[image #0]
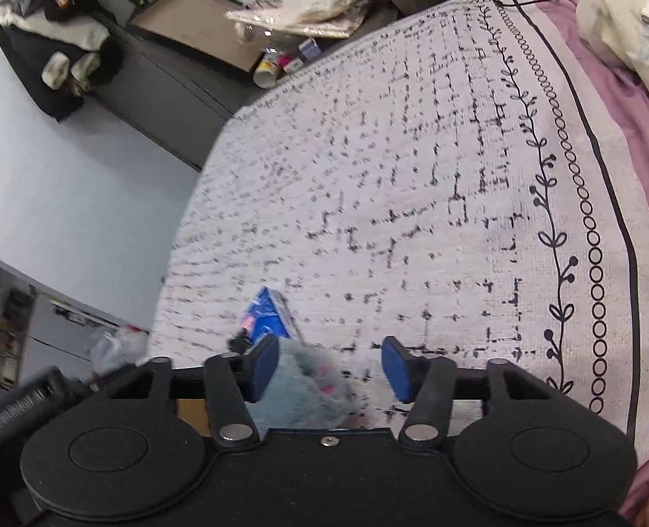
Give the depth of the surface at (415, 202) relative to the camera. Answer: 241 mm.
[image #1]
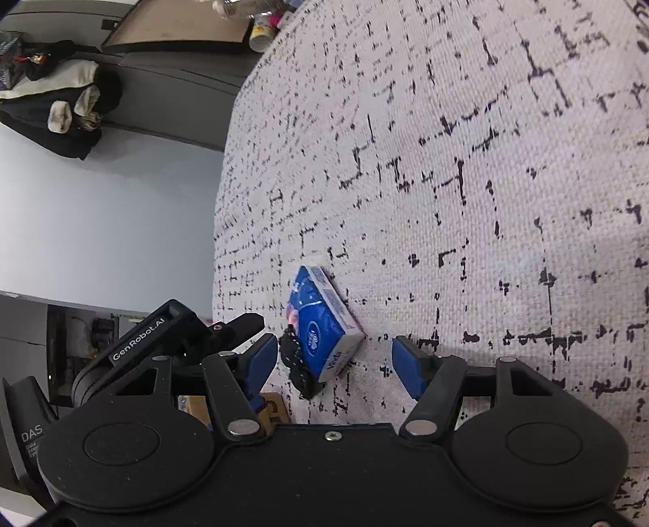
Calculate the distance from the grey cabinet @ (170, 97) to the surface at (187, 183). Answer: 465 mm.
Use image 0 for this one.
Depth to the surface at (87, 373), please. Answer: 1850 mm.
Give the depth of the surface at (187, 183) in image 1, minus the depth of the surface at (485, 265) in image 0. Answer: 1196 mm.
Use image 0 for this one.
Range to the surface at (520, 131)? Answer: 197 mm.
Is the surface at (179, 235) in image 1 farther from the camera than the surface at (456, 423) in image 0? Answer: Yes.
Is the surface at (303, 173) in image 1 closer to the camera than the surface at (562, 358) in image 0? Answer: No.
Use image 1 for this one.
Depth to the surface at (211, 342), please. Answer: 153 mm.
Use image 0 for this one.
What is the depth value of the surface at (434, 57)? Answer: 304 mm.
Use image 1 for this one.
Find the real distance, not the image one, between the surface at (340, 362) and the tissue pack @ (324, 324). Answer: 28 mm.
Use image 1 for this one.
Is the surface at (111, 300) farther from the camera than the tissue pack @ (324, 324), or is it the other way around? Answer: The surface at (111, 300).
